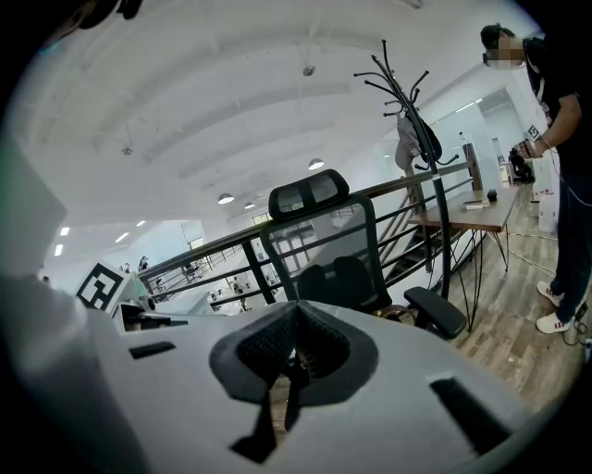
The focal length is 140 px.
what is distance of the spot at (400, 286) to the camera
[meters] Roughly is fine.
1.00 meters from the camera.
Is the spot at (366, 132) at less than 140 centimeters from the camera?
Nope.
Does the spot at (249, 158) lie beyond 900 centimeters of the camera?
Nope.
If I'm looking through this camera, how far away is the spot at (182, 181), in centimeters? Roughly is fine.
I'd estimate 368 centimeters.
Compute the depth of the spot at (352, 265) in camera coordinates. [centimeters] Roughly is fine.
Somewhere near 56 centimeters.
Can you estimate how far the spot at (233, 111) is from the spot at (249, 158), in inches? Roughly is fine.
Around 65 inches, point to point.
